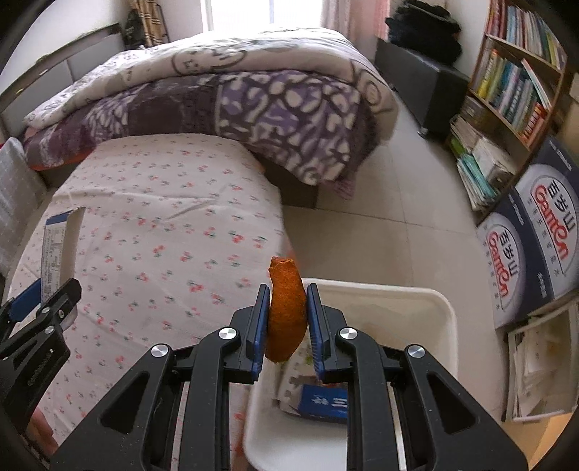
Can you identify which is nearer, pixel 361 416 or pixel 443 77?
pixel 361 416

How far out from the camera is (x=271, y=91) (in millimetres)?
348

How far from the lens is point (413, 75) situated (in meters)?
0.818

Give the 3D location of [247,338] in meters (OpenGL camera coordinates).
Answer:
(-0.016, -0.038, -0.076)

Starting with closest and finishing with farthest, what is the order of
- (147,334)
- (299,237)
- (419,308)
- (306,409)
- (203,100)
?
1. (147,334)
2. (419,308)
3. (306,409)
4. (203,100)
5. (299,237)

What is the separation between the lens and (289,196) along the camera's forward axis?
1.975 ft

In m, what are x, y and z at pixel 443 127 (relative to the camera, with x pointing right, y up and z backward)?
(0.733, 0.523, -0.783)

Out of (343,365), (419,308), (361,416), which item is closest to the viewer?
(361,416)

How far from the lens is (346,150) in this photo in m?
0.388

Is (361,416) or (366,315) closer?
(361,416)

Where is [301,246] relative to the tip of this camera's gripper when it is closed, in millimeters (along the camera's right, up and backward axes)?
(30, 14, -431)

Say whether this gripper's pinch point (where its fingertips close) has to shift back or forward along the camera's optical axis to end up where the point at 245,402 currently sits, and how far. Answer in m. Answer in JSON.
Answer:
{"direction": "forward", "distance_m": 0.033}

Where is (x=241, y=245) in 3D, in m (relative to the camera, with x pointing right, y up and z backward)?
(-0.055, -0.010, -0.253)

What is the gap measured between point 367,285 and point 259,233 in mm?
138

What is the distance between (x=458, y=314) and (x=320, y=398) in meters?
0.435

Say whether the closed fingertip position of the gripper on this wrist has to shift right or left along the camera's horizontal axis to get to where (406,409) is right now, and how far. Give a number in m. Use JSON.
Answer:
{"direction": "right", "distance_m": 0.036}

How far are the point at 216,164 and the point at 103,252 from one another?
22.9 centimetres

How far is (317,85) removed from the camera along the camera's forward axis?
0.341 metres

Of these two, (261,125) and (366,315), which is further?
(261,125)

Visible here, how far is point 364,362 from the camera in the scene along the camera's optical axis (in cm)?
6.1

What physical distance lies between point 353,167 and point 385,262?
26.2 centimetres

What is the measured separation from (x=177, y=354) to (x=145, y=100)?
558 mm

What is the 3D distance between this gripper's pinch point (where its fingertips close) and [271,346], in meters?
0.036

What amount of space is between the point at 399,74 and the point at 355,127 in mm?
1186

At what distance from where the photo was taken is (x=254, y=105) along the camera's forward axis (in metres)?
0.362

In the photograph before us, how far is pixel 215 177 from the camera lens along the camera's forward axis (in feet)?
1.036

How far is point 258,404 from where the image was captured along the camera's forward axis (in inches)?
6.41
